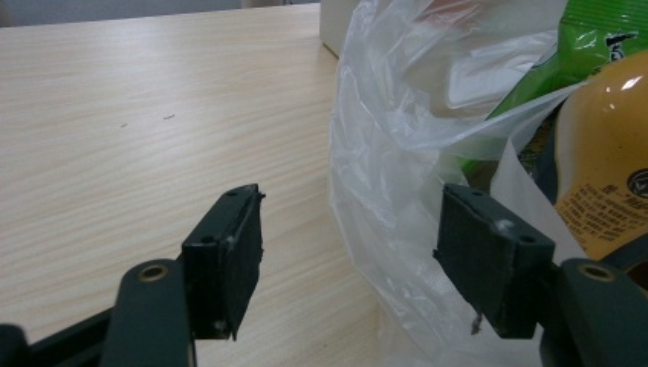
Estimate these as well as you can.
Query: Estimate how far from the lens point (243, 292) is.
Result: 8.1 cm
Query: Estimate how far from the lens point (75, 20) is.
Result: 165.2 cm
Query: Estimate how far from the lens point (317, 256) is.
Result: 19.6 cm
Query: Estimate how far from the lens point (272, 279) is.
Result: 18.3 cm
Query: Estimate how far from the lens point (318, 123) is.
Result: 28.5 cm
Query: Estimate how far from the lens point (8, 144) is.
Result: 22.5 cm
